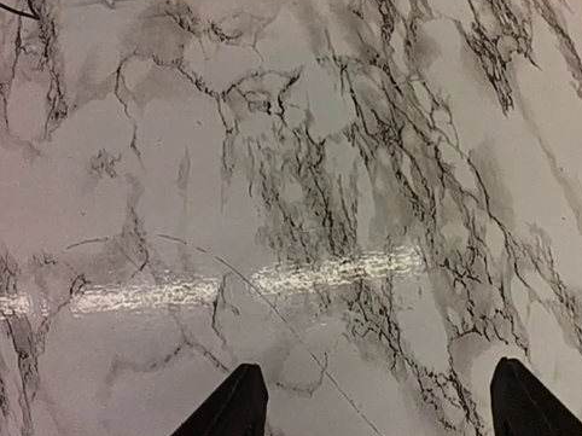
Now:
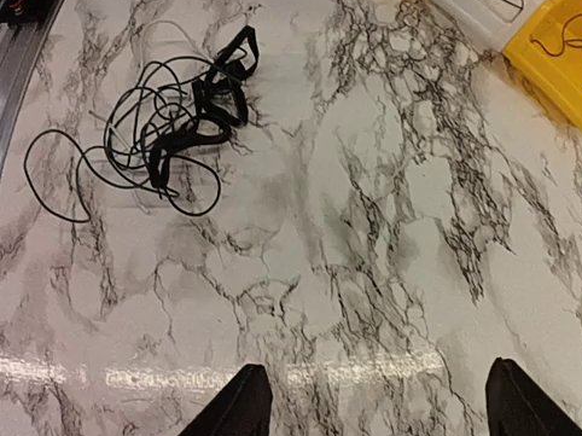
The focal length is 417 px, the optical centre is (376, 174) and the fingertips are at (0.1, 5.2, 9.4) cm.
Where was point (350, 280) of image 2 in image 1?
[364, 75]
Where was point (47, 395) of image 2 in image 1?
out of view
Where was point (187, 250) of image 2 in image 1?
[160, 42]
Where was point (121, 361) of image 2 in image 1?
[68, 190]
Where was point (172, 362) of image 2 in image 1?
[135, 183]
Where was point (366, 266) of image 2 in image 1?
[381, 60]
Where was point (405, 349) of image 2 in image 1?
[433, 159]
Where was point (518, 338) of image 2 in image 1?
[554, 161]
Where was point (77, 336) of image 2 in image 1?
[14, 165]
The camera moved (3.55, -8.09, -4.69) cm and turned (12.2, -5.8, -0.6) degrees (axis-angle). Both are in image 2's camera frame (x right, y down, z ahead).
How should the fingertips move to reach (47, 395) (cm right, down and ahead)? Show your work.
Match in image 1: out of view, so can't triangulate
Depth ≈ 19.2 cm
Right of the camera ≈ -22.2 cm
Down from the camera ≈ 15.0 cm
From the fingertips = (right, down, depth) - fingertips = (-22.2, 15.0, 19.2) - (0.1, 5.2, 9.4) = (-22.3, 9.8, 9.8) cm
Between the fingers? no
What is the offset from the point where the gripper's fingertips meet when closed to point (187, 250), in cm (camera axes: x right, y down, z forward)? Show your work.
Match in image 1: (160, 42)
Lens distortion: too large to triangulate
Depth ≈ 26.7 cm
Right of the camera ≈ -13.1 cm
Down from the camera ≈ 5.3 cm
From the fingertips = (right, down, depth) - fingertips = (-13.1, 5.3, 26.7) - (0.1, 5.2, 9.4) = (-13.2, 0.1, 17.3) cm
Between the fingers? no
